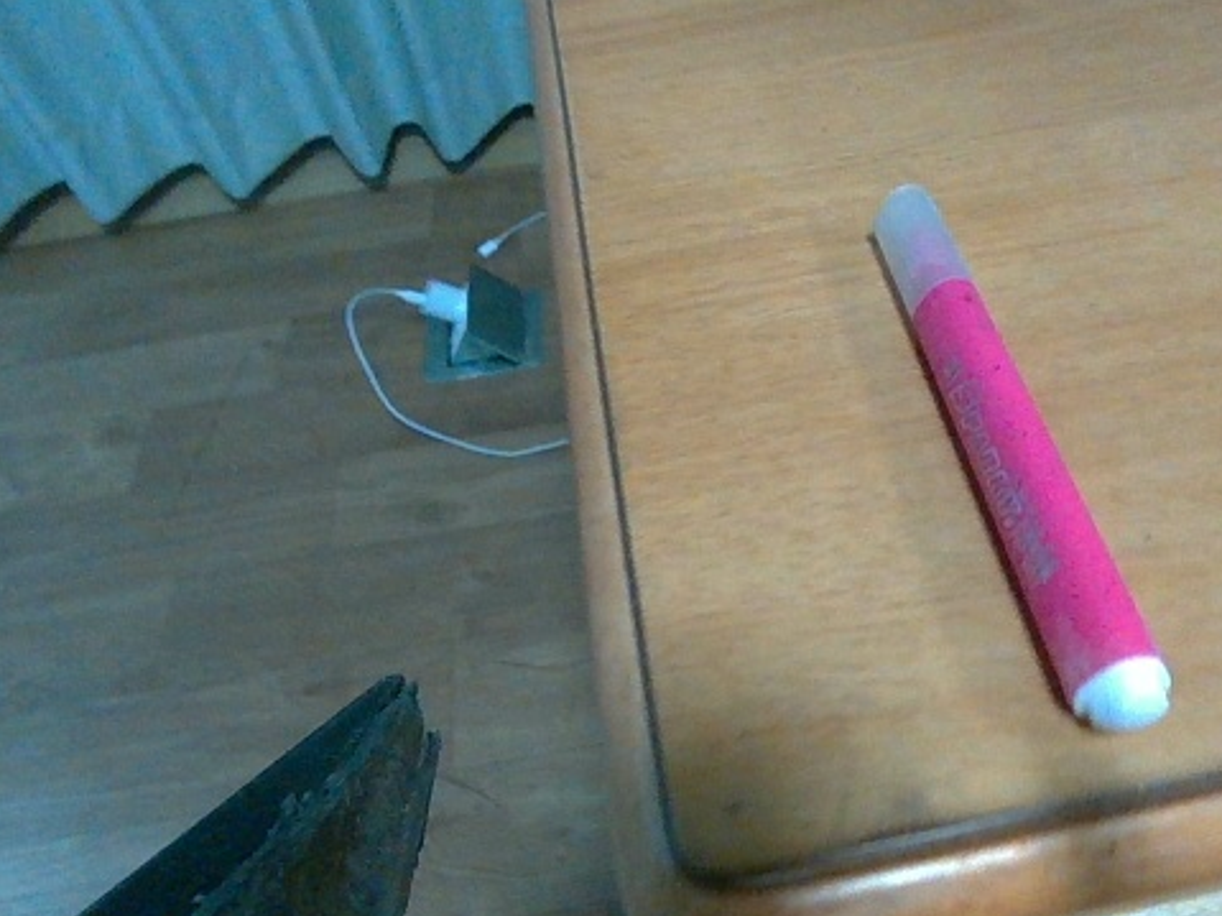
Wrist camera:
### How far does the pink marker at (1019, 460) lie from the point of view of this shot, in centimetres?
18.2 cm

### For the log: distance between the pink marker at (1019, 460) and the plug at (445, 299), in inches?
36.3 in

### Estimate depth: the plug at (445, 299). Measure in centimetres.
101.4 cm

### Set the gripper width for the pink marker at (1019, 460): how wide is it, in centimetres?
1.6 cm

